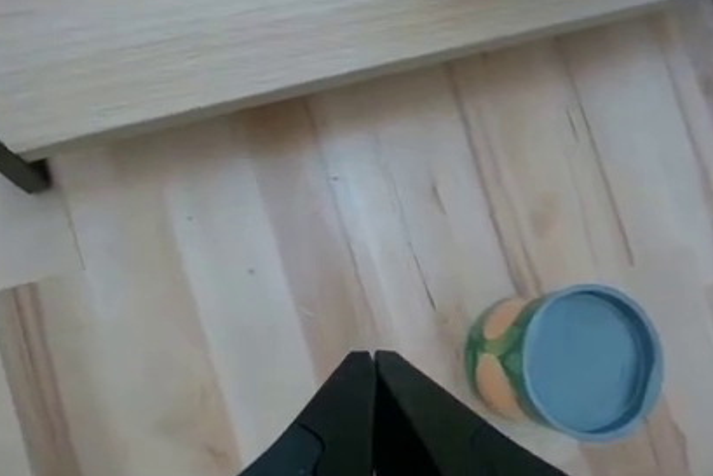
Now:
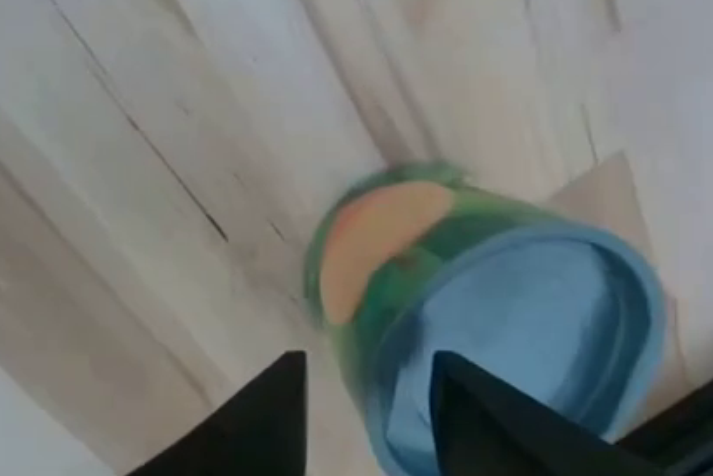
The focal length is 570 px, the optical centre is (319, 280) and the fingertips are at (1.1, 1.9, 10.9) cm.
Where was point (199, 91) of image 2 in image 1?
[440, 237]
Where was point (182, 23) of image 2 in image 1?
[440, 208]
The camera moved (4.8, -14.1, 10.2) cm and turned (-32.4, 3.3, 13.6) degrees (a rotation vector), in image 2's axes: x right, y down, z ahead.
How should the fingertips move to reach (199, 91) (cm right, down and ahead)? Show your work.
Same point in image 1: (440, 237)
Lens distortion: small
Without the rotation = (440, 237) rotated by (32.4, -3.3, -13.6) degrees = (370, -173)
Disparity in y = -173 − 91 = -264 px
Pixels from centre = -173 − 280 = -453 px
Depth = (focal length × move down − pixels from centre × move ahead) ÷ disparity = (570 × (-14.1) − (-453) × 10.2) ÷ (-264) = (-8037 − (-4620.6)) ÷ (-264) = -3416.4 ÷ (-264) = 12.9 cm
Right of the camera = (x − centre x) × depth ÷ focal length = (199 − 319) × 12.9 ÷ 570 = -2.7 cm
Down from the camera = (y − centre y) × depth ÷ focal length = (91 − 280) × 12.9 ÷ 570 = -4.3 cm
Offset = (right, down, depth) − fingertips = (-2.7, -4.3, 12.9) − (1.1, 1.9, 10.9) = (-3.8, -6.2, 2.0) cm
Between the fingers? no
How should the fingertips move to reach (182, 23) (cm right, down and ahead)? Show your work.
Same point in image 1: (440, 208)
Lens distortion: small
Without the rotation = (440, 208) rotated by (32.4, -3.3, -13.6) degrees = (364, -220)
Disparity in y = -220 − 23 = -243 px
Pixels from centre = -220 − 280 = -500 px
Depth = (focal length × move down − pixels from centre × move ahead) ÷ disparity = (570 × (-14.1) − (-500) × 10.2) ÷ (-243) = (-8037 − (-5100)) ÷ (-243) = -2937 ÷ (-243) = 12.1 cm
Right of the camera = (x − centre x) × depth ÷ focal length = (182 − 319) × 12.1 ÷ 570 = -2.9 cm
Down from the camera = (y − centre y) × depth ÷ focal length = (23 − 280) × 12.1 ÷ 570 = -5.5 cm
Offset = (right, down, depth) − fingertips = (-2.9, -5.5, 12.1) − (1.1, 1.9, 10.9) = (-4.0, -7.4, 1.2) cm
Between the fingers? no
